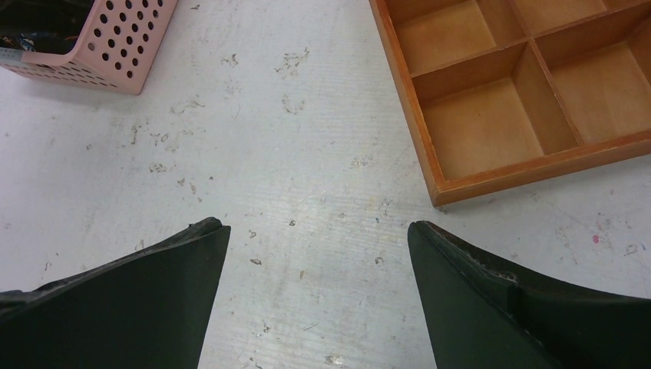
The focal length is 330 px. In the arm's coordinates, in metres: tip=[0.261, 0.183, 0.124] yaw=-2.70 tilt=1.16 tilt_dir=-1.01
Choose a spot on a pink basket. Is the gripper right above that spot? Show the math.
Pink basket: at (107, 63)
Spot straight below the gripper: (360, 247)
Offset right in the image ≈ -0.232 m
Offset up in the image ≈ 0.175 m
Image right, in the arm's axes = (cos(yaw), sin(yaw)) = (cos(-2.70), sin(-2.70)) = (-0.904, -0.427)
Image up, in the arm's axes = (-sin(yaw), cos(yaw)) = (0.427, -0.904)
Move = offset right * image right + offset up * image up = -0.232 * (-0.904, -0.427) + 0.175 * (0.427, -0.904) = (0.284, -0.059) m
New position = tip + move = (0.261, 0.183) + (0.284, -0.059) = (0.545, 0.124) m
Length of the move = sqrt(0.284^2 + (-0.059)^2) = 0.290 m
Lined up (within 0.02 m)? 0.290 >= 0.02, so no
